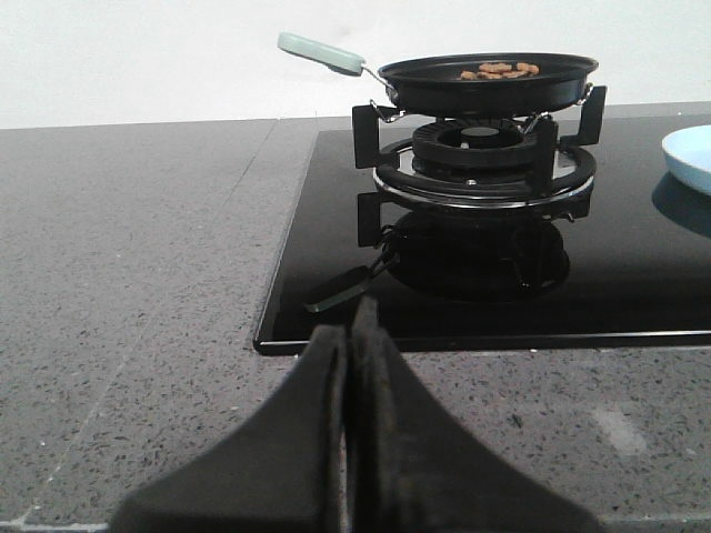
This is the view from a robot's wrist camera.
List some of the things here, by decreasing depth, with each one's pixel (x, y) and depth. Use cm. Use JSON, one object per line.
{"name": "brown food piece", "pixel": [489, 68], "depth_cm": 43.1}
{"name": "black frying pan", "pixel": [446, 97], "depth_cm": 36.8}

